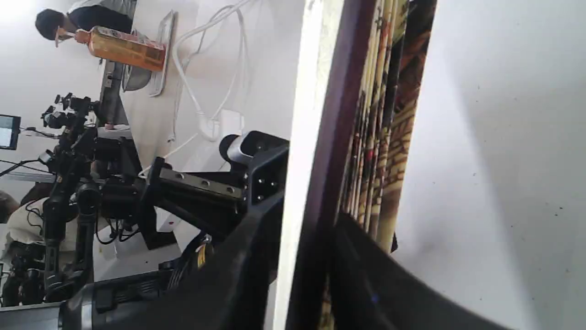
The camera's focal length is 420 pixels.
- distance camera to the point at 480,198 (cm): 27.1
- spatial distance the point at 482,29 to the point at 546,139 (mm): 89
